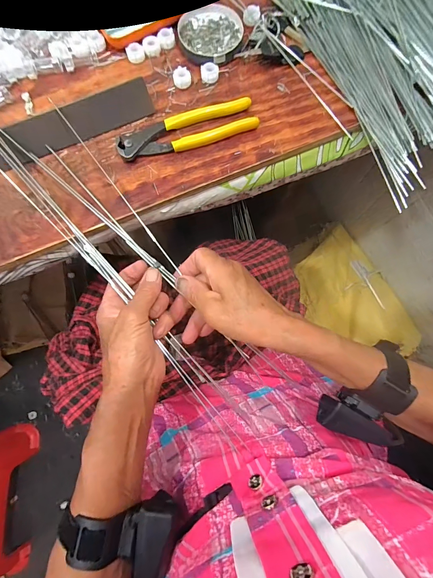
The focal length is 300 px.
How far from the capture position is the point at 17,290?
100.7 centimetres

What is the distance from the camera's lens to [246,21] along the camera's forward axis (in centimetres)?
39.0

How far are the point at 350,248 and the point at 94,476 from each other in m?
1.007

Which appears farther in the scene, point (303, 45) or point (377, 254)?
point (377, 254)

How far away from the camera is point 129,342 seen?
0.886 ft

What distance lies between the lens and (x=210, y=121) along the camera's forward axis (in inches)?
14.59

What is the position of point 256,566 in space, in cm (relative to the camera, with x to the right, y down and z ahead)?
(2.6, 17.8, 19.5)

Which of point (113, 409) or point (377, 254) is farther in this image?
point (377, 254)

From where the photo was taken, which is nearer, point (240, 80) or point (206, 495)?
point (206, 495)

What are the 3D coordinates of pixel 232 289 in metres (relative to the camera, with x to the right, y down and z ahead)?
(0.014, 0.000, 0.282)

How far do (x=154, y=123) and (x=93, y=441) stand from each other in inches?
13.77

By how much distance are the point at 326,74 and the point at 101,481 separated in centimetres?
51.3

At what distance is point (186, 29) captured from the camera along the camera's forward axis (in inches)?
15.31

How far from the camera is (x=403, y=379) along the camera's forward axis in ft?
0.903

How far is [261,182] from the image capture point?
1.281 ft

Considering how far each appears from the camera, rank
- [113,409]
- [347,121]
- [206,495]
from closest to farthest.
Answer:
[113,409]
[206,495]
[347,121]

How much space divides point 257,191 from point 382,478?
399mm

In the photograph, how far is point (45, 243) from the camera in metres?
0.334

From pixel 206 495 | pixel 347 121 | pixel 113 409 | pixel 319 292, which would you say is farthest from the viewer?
pixel 319 292

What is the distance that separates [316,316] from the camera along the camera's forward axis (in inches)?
34.91

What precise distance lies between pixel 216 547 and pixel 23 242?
0.346 meters

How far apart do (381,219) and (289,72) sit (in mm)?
657

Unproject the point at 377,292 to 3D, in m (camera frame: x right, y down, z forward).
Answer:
(0.496, 0.011, 0.936)
